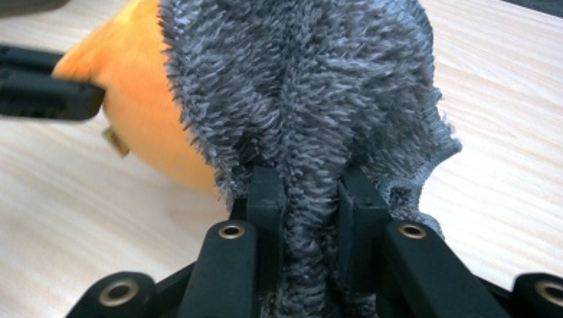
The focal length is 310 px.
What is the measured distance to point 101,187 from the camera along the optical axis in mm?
233

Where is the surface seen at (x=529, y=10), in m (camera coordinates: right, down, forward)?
(0.263, -0.157, 0.336)

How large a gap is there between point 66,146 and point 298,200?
242mm

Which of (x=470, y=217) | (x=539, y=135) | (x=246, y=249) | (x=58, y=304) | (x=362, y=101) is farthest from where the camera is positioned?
(x=539, y=135)

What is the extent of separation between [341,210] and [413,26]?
0.170ft

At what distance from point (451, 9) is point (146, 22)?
0.330m

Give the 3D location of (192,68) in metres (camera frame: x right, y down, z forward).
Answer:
(-0.024, -0.024, 0.083)

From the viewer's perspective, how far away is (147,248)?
213 millimetres

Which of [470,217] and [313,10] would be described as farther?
[470,217]

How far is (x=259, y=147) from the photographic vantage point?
9.1 centimetres

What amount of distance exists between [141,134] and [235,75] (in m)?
0.088

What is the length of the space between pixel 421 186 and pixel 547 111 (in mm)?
259

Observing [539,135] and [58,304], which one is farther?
[539,135]

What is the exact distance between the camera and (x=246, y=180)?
0.092 m

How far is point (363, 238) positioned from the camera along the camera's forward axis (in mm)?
75

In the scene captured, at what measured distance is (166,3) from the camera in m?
0.082

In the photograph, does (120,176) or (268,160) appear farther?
(120,176)

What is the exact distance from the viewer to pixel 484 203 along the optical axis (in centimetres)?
23.4

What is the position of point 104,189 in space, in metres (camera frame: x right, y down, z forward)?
(-0.133, 0.023, 0.232)

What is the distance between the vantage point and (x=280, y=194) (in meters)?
0.079

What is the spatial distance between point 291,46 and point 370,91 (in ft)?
0.083

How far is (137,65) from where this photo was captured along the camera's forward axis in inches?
5.36

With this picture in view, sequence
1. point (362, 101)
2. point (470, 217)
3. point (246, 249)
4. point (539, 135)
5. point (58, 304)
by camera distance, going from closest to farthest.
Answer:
point (246, 249), point (362, 101), point (58, 304), point (470, 217), point (539, 135)
